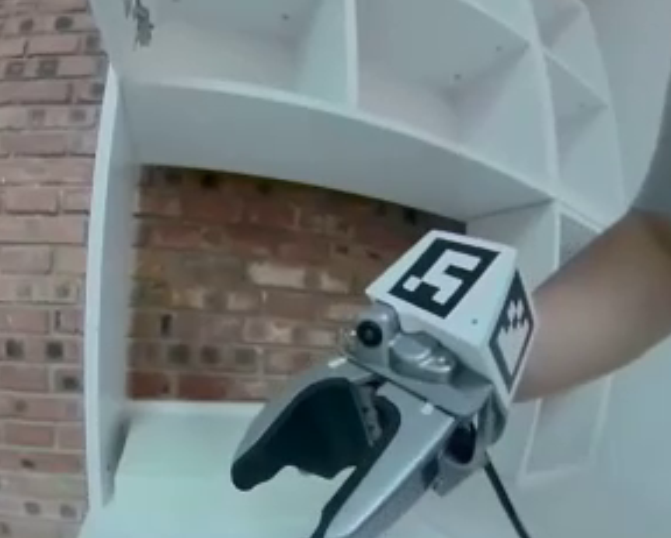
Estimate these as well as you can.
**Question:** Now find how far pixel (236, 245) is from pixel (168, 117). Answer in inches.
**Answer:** 11.6

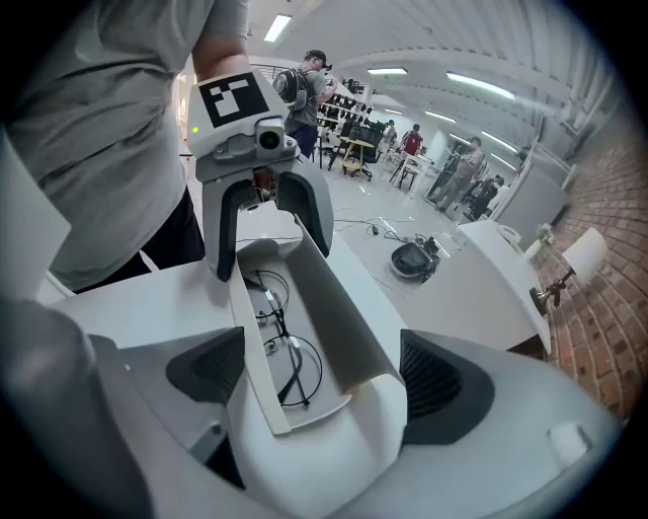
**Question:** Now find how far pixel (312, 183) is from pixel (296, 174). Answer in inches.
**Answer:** 0.7

